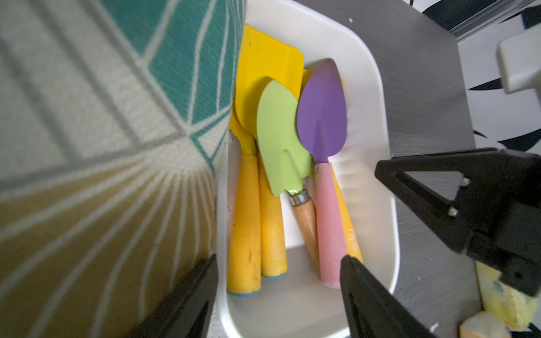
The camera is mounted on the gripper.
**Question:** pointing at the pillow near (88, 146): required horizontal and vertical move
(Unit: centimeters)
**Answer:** 5.1 cm left and 6.9 cm up

